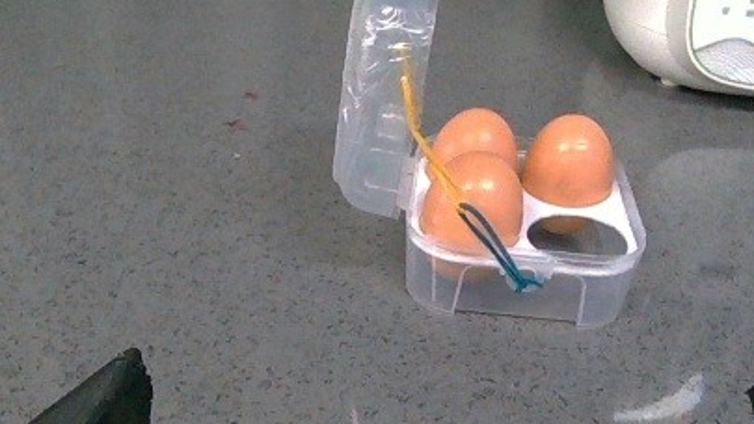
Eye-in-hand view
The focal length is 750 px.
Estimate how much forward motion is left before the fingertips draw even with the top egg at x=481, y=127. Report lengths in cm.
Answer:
23.6 cm.
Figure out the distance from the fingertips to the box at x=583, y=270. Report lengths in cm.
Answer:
20.3 cm.
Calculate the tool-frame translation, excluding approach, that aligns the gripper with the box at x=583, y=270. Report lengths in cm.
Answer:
6.9 cm right, then 9.4 cm down.
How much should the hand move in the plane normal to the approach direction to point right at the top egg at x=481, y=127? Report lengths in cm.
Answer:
3.5 cm right, then 6.2 cm down.
